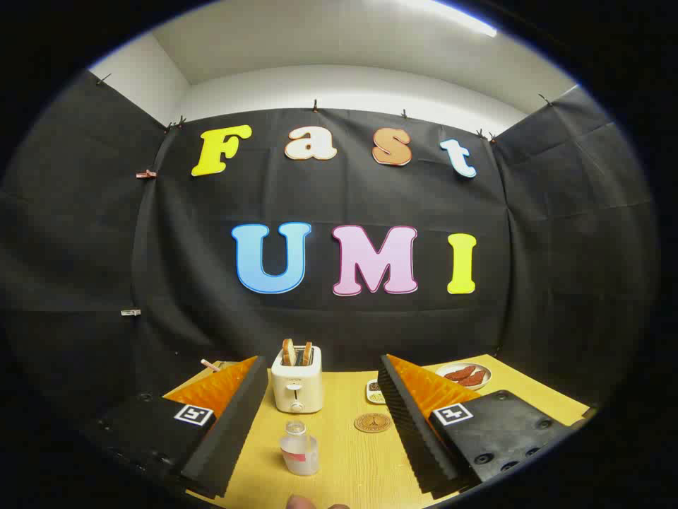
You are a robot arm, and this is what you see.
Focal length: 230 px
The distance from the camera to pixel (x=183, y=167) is 34.5 in.
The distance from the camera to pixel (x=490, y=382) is 20.8 in.
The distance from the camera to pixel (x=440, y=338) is 35.6 in.
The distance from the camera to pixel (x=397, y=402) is 3.6 in.
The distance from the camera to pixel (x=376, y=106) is 44.4 in.
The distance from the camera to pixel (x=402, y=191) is 38.7 in.
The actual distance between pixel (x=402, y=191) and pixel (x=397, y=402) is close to 39.9 in.
